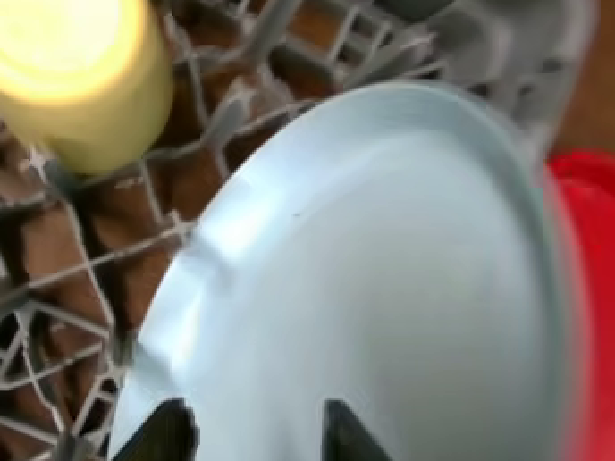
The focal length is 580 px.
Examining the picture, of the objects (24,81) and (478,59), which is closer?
(24,81)

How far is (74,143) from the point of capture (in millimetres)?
200

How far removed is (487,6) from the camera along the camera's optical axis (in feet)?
0.90

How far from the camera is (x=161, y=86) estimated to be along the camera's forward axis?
0.21 meters

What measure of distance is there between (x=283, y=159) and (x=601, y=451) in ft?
0.89

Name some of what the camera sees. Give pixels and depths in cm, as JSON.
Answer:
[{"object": "small yellow cup", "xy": [59, 34], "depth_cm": 16.5}]

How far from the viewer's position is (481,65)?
0.944 ft

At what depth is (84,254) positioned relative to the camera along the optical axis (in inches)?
10.23

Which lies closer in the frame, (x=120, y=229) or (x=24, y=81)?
(x=24, y=81)

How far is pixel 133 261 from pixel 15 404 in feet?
0.27

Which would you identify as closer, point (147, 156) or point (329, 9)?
point (147, 156)

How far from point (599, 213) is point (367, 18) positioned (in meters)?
0.18

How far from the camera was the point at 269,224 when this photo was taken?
0.23 m

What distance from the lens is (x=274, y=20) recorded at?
24.5cm

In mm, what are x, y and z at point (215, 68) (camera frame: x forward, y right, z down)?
(286, -46, -81)

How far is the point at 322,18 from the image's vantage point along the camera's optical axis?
30.9cm

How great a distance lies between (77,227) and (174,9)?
116 millimetres

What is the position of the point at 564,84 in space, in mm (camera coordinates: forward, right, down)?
(237, 100, -58)
